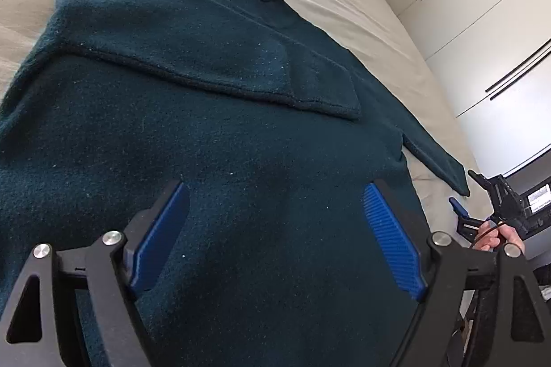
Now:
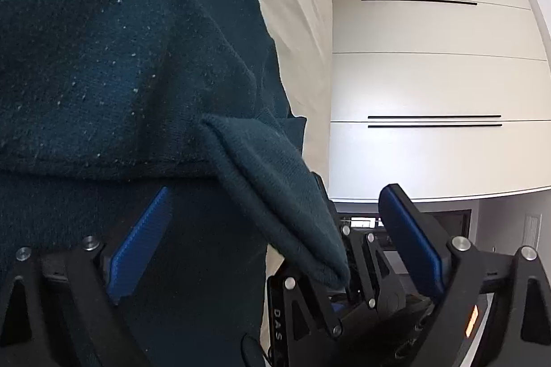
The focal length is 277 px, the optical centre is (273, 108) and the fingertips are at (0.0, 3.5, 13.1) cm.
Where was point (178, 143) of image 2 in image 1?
[312, 93]
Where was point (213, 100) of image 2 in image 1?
[323, 77]
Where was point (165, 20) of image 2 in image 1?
[280, 47]
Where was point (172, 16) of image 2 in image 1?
[282, 45]
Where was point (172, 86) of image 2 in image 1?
[298, 71]
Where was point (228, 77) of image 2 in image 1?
[327, 68]
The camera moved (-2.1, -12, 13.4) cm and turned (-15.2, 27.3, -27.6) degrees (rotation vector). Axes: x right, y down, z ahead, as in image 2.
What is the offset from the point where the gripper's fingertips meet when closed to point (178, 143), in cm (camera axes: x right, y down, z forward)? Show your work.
Same point in image 1: (312, 93)
Lens distortion: small
Without the rotation = (312, 93) rotated by (15.2, -27.3, 27.6) degrees = (202, 4)
Shift in y = 4 − 143 = -139 px
Pixels from centre = 4 − 108 = -104 px
Depth = (focal length × move down − pixels from centre × move ahead) / shift = (277 × (-12) − (-104) × 13.4) / (-139) = (-3324 − (-1393.6)) / (-139) = -1930.4 / (-139) = 13.9 cm
Right of the camera ≈ -5.0 cm
Down from the camera ≈ 1.8 cm
From the fingertips = (right, down, depth) − fingertips = (-5.0, 1.8, 13.9) − (0.0, 3.5, 13.1) = (-5.0, -1.7, 0.8) cm
If I closed now, would that point be between the fingertips? maybe
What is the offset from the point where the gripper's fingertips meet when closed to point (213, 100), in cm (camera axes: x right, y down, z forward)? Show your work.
Same point in image 1: (323, 77)
Lens distortion: small
Without the rotation = (323, 77) rotated by (15.2, -27.3, 27.6) degrees = (220, -5)
Shift in y = -5 − 100 = -105 px
Pixels from centre = -5 − 108 = -113 px
Depth = (focal length × move down − pixels from centre × move ahead) / shift = (277 × (-12) − (-113) × 13.4) / (-105) = (-3324 − (-1514.2)) / (-105) = -1809.8 / (-105) = 17.2 cm
Right of the camera = (x − centre x) × depth / focal length = (213 − 273) × 17.2 / 277 = -3.7 cm
Down from the camera = (y − centre y) × depth / focal length = (100 − 108) × 17.2 / 277 = -0.5 cm
From the fingertips = (right, down, depth) − fingertips = (-3.7, -0.5, 17.2) − (0.0, 3.5, 13.1) = (-3.7, -4.0, 4.1) cm
If I closed now, would that point be between the fingertips? no
